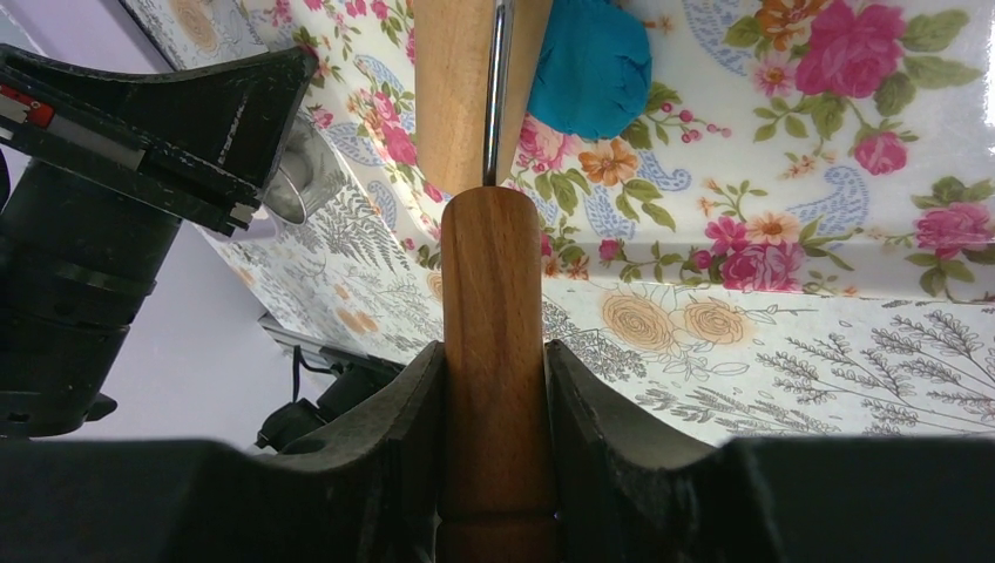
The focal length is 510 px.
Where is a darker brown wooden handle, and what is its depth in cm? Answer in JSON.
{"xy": [499, 486], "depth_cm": 10.8}
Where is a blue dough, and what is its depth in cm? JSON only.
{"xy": [595, 59], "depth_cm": 16.5}
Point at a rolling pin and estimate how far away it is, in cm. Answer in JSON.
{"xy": [478, 34], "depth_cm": 15.2}
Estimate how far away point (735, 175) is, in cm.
17.4
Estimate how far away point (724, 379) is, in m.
0.253
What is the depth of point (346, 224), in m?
0.386
